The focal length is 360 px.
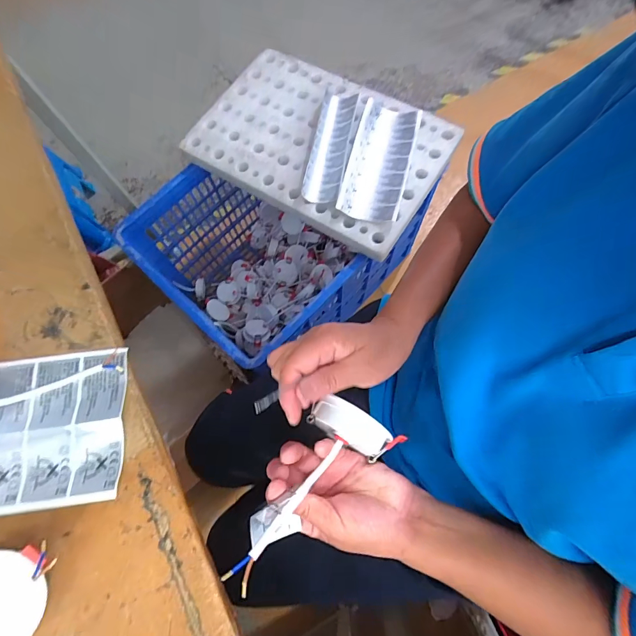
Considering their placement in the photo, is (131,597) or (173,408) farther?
(173,408)

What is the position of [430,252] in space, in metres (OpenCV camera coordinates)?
(0.113, -0.066, 0.363)

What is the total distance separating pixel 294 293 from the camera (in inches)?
40.62

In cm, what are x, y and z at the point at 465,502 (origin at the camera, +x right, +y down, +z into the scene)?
(14.3, 17.8, 35.1)

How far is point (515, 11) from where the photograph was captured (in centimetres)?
148.3

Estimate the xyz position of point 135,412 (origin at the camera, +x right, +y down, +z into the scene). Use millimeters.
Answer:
(-163, 84, 322)

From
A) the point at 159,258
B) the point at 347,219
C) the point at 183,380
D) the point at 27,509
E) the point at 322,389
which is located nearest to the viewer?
the point at 322,389

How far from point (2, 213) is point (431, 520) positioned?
51.0 cm

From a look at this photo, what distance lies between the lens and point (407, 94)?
1.54m

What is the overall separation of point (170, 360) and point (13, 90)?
767 mm

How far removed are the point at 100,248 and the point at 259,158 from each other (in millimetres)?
647

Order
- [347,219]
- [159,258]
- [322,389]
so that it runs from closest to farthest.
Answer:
[322,389], [347,219], [159,258]

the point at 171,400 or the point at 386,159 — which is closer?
the point at 386,159

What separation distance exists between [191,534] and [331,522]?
114mm

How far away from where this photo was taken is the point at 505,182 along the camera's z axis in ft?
1.04

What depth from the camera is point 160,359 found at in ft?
3.57

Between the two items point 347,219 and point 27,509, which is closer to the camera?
point 27,509

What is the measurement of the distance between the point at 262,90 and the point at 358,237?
46.3cm

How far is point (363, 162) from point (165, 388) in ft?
2.69

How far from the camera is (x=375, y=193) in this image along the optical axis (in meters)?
0.78

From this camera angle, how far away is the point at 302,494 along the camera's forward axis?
265 millimetres

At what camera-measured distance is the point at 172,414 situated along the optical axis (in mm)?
1037

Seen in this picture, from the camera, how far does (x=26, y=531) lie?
296 mm
